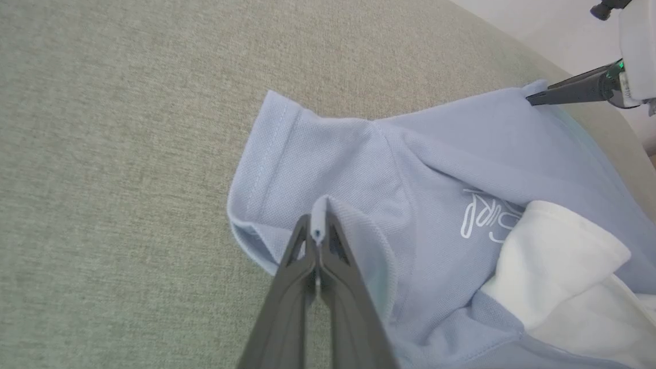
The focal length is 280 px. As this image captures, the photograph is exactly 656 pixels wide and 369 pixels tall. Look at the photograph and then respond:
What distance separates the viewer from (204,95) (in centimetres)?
14.8

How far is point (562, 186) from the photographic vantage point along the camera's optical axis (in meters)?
0.230

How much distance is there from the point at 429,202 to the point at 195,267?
0.134 metres

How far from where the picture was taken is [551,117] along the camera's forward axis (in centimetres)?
27.2

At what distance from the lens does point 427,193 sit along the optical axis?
177mm

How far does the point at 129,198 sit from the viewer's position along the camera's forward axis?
0.122 m

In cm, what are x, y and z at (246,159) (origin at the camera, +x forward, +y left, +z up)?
(14.0, 4.0, 1.2)

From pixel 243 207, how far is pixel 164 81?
3.05 inches

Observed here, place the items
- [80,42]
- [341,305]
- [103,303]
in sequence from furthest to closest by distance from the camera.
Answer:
[80,42], [103,303], [341,305]

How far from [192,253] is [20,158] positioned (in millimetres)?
81

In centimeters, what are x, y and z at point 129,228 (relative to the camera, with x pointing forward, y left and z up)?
(12.0, 8.5, -1.9)

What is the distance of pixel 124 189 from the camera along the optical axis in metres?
0.122

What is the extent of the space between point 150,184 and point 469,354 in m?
0.174

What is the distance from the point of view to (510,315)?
15.2cm

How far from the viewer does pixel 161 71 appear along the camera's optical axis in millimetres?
144

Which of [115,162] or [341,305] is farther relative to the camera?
[115,162]

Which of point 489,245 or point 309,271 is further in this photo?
point 489,245

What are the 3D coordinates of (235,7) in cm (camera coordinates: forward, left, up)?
(17.9, 6.0, 11.5)

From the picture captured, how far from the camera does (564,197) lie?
224mm

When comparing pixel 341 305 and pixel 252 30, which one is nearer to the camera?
pixel 341 305

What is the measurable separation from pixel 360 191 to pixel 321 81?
76 millimetres

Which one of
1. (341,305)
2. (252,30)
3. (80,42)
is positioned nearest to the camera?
(341,305)

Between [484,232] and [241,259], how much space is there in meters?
0.151
